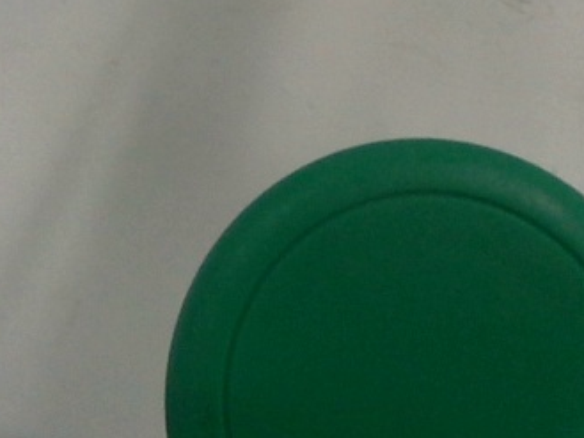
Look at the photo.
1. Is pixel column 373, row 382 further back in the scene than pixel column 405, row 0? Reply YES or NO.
NO
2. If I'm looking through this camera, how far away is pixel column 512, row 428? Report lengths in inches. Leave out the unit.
2.4
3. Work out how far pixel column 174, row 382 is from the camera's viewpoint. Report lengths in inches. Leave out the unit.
2.6
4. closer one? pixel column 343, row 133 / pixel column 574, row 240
pixel column 574, row 240
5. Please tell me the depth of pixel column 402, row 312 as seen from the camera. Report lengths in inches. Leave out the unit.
2.5
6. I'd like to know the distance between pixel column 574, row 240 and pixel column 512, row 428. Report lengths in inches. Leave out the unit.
0.7
